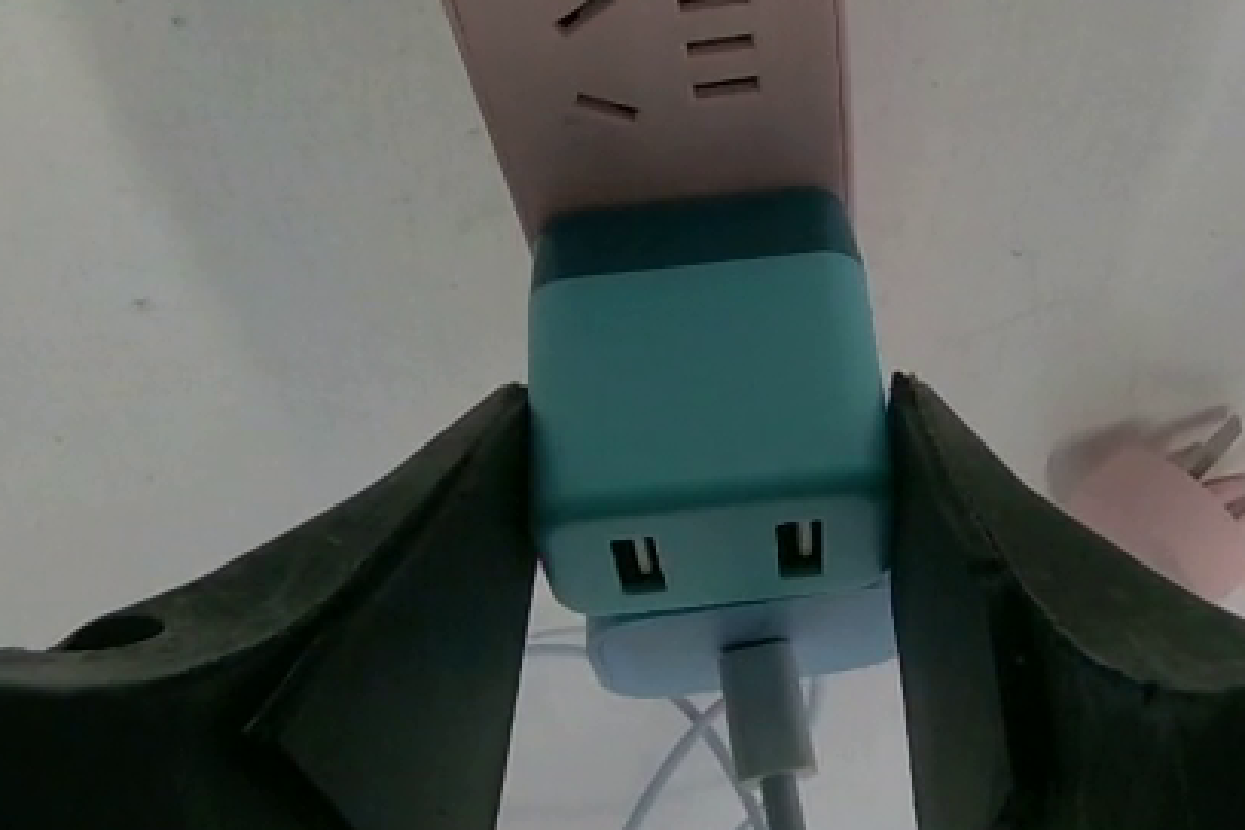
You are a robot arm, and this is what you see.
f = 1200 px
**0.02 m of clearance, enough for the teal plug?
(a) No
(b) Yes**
(a) No

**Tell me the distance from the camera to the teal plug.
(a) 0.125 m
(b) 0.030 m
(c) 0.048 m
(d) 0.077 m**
(a) 0.125 m

